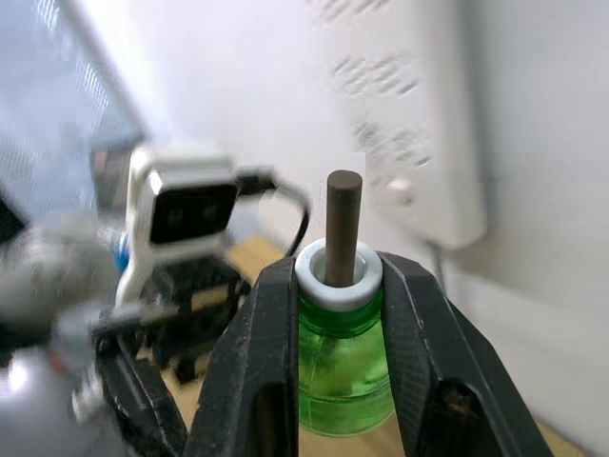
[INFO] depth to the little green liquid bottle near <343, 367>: 3.6 in
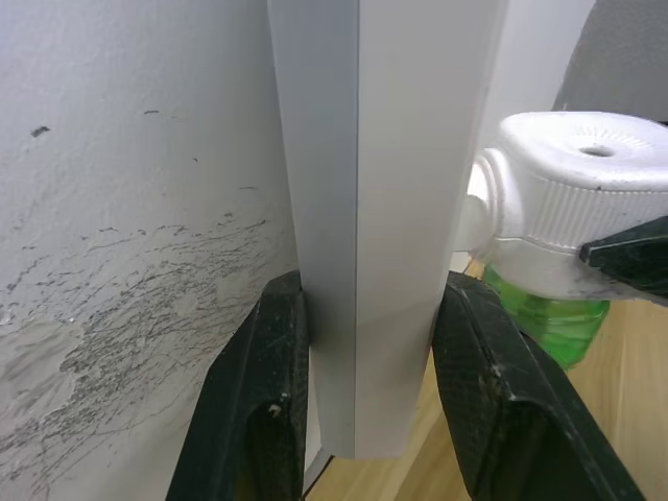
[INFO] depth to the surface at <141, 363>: 4.3 in
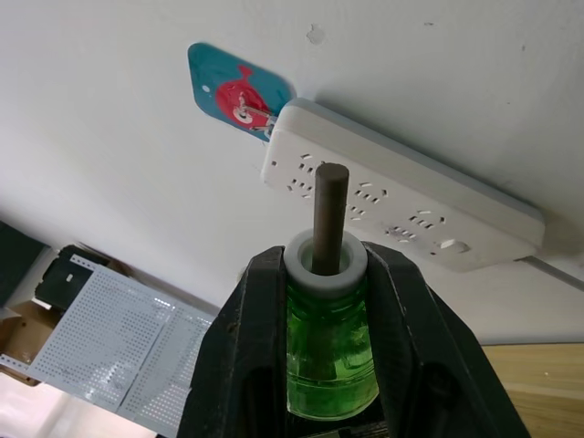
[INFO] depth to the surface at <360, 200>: 8.3 in
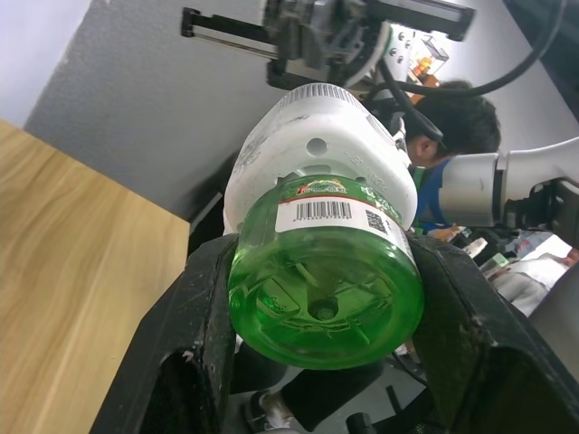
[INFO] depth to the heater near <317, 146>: 4.0 in
